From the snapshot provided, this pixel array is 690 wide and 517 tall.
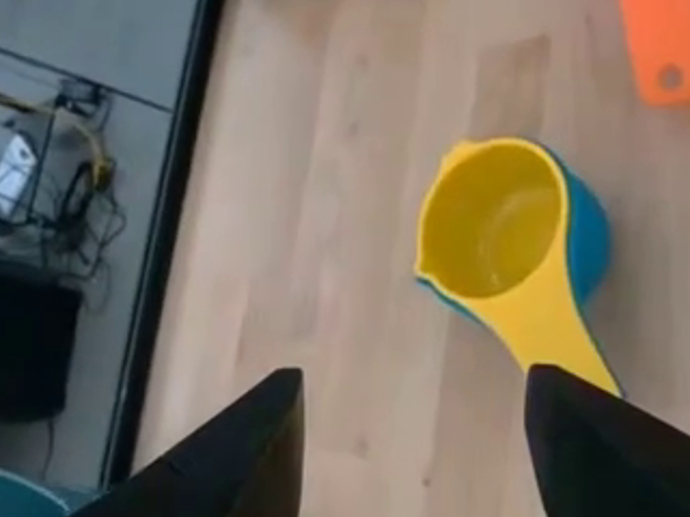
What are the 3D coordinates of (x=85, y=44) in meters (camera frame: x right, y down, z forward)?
(-1.153, -0.950, 3.138)

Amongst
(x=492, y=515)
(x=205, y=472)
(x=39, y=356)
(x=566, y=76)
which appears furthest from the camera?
(x=39, y=356)

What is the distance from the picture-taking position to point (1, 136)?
319.2cm

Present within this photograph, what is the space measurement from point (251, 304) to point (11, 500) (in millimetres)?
213

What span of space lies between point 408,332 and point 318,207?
0.131 metres

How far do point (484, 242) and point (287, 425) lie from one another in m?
0.285

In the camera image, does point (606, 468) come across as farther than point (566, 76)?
No

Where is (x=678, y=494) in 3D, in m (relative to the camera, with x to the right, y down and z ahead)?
(0.032, 0.022, 0.065)

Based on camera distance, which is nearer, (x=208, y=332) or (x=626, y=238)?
(x=626, y=238)

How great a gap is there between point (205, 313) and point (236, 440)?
492mm

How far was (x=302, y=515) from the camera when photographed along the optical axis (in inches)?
17.01

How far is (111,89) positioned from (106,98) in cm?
6.4

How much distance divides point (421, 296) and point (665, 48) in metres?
0.183

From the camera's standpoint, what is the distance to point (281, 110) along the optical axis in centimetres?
56.0

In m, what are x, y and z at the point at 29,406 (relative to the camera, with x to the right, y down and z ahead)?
(-1.106, 0.518, 2.433)

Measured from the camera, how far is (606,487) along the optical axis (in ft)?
0.255

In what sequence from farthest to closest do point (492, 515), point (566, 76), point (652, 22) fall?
point (566, 76), point (492, 515), point (652, 22)

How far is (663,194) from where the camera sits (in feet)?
1.078

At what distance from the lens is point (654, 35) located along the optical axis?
1.034 feet

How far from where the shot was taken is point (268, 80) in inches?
23.03

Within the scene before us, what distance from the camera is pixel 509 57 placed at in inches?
16.33

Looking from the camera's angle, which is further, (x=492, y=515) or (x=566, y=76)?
(x=566, y=76)

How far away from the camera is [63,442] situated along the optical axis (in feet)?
8.040
